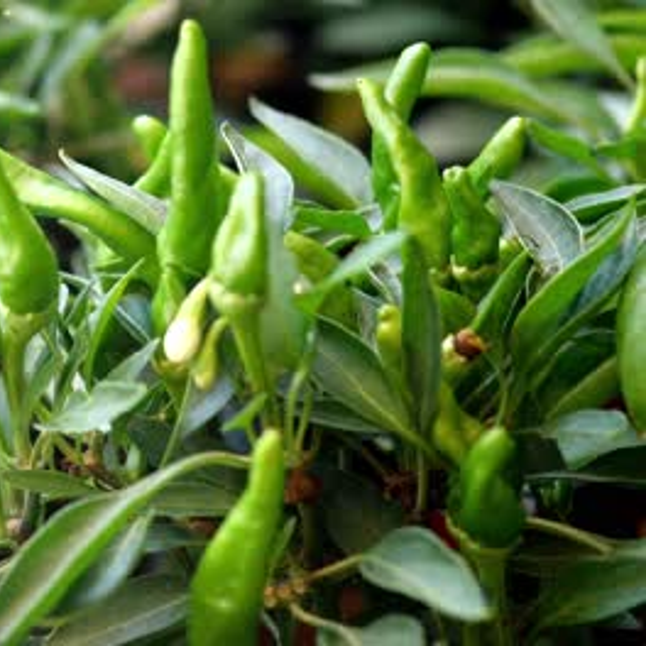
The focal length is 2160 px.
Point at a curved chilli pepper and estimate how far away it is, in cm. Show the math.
Location: (192, 160)
Endpoints: (189, 275), (192, 20)
Apparent size = √((192 − 189)² + (275 − 20)²) = 255 px
Real size ≈ 4.5 cm
Depth = focal length × real size ÷ apparent size = 2160 × 4.5 ÷ 255 = 38.1 cm
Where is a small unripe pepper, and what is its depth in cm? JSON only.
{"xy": [8, 226], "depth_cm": 38.0}
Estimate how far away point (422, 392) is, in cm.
38.0
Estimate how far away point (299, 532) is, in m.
0.405
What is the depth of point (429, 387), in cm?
37.9
